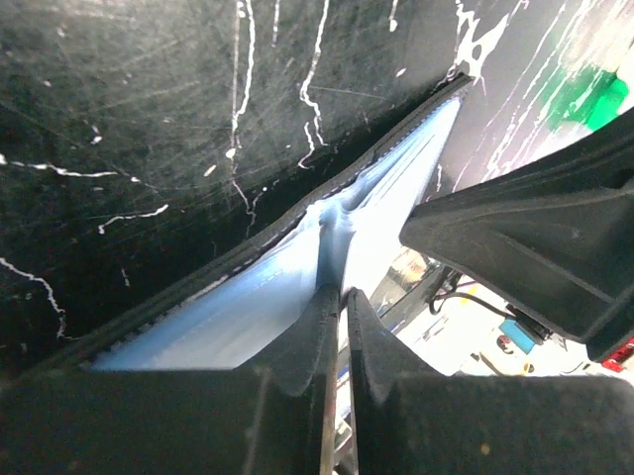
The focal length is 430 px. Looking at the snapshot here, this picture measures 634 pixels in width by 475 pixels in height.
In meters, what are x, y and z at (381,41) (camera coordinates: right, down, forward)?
(0.015, -0.045, 0.098)

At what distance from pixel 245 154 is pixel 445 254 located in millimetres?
109

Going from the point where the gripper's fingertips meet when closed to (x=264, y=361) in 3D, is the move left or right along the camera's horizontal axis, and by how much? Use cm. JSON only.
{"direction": "left", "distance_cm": 1.9}

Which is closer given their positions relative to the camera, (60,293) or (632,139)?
(60,293)

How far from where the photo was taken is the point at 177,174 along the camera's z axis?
0.270ft

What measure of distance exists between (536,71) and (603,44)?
0.113 meters

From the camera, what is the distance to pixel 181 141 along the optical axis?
0.253 feet

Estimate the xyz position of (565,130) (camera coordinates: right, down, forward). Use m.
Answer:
(0.238, -0.103, 0.393)

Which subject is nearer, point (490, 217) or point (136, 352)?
point (136, 352)

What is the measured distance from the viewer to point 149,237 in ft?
0.290

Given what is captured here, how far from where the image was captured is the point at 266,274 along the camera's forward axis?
11.4cm

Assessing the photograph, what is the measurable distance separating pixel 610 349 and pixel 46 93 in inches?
6.67

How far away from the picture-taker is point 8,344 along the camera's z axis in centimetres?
8.1

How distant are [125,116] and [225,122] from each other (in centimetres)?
1.9

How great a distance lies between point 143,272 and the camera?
0.095 meters

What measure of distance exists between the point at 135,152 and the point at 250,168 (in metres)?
0.028

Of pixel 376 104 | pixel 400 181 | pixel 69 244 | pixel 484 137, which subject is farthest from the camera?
pixel 484 137

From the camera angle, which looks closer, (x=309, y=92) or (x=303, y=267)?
(x=309, y=92)

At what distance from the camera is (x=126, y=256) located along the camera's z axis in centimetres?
8.7

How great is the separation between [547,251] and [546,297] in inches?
0.78

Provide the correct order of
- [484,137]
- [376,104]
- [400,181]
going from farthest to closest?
[484,137] > [400,181] > [376,104]

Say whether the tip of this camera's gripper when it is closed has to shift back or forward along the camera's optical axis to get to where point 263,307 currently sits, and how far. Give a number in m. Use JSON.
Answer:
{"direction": "back", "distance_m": 0.029}

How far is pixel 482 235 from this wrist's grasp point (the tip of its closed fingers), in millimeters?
60

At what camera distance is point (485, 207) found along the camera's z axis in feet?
0.499

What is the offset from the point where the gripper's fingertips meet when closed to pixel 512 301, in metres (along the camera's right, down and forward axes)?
(0.068, 0.006, 0.014)

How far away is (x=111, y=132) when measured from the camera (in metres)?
0.067

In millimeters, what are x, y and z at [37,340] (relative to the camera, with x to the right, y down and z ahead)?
(-54, 20, 85)
